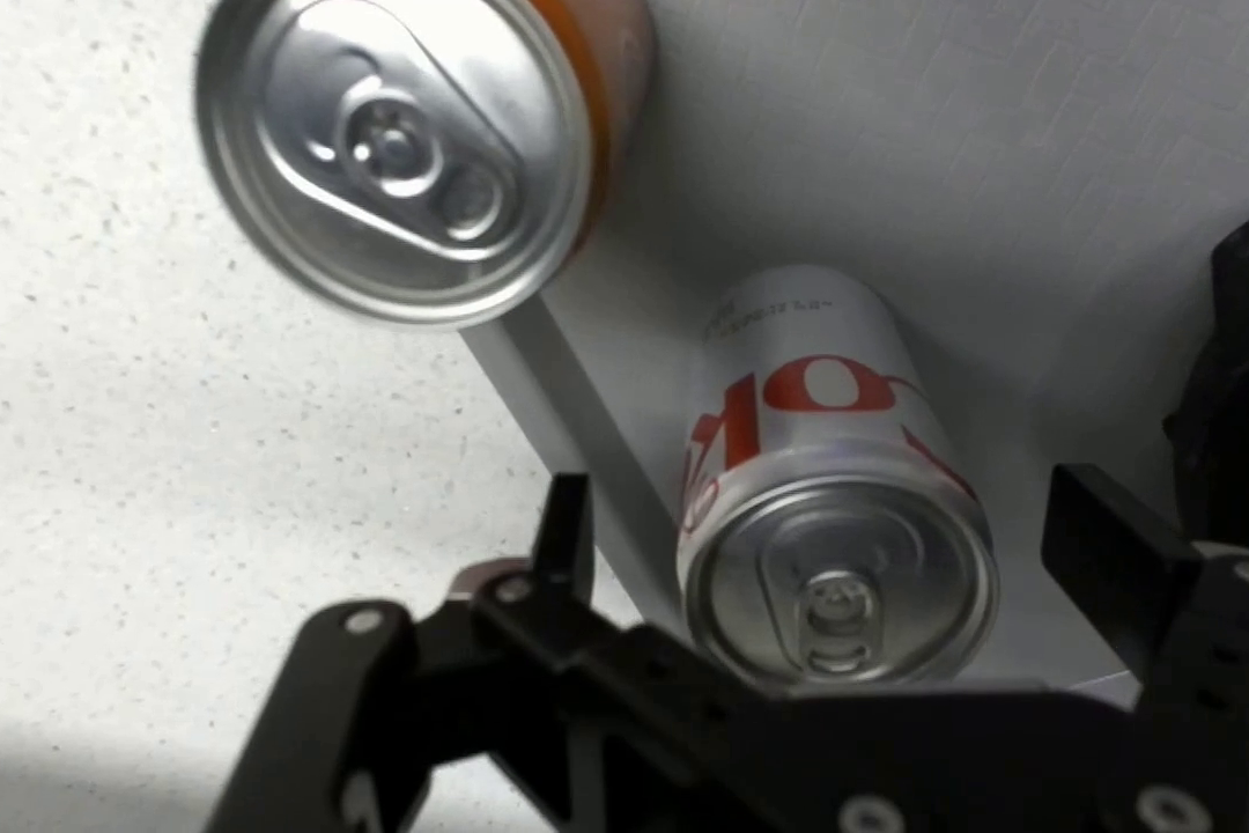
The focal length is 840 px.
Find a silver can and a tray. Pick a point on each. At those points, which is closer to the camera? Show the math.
Silver can: pixel (414, 123), depth ≈ 11.3 cm
Tray: pixel (1010, 154), depth ≈ 21.0 cm
Comparison: 11.3 < 21.0
Closer to the camera: silver can
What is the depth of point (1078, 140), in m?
0.208
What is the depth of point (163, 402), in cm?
26.2
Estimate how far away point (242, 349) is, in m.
0.252
